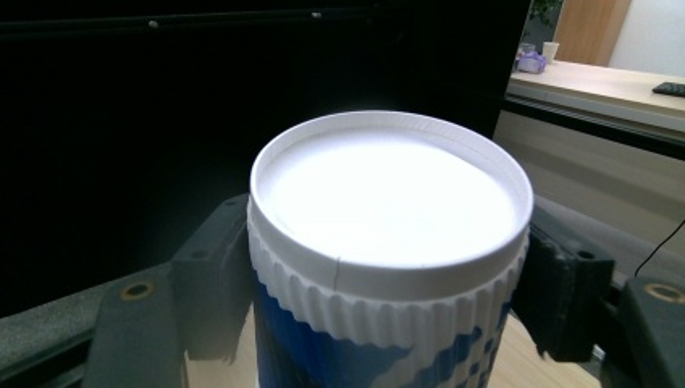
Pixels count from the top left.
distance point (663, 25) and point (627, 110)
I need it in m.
~3.179 m
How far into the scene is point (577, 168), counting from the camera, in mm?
It's about 1454 mm away.
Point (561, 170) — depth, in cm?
Around 151.1 cm.
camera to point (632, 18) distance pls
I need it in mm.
Close to 3454 mm.
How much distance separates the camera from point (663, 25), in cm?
I'd estimate 329.6 cm.
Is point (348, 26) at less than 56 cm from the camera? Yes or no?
no
